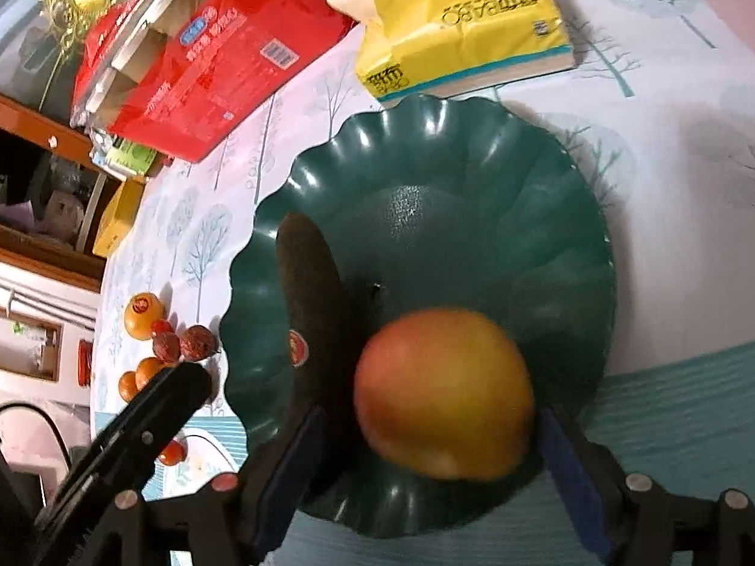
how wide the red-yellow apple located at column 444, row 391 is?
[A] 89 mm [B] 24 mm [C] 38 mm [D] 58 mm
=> D
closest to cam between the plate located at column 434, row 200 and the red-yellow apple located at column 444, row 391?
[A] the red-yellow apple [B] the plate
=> A
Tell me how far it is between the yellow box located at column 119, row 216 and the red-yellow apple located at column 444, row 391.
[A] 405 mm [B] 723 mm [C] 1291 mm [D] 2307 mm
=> B
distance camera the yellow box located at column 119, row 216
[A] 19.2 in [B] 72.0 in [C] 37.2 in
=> A
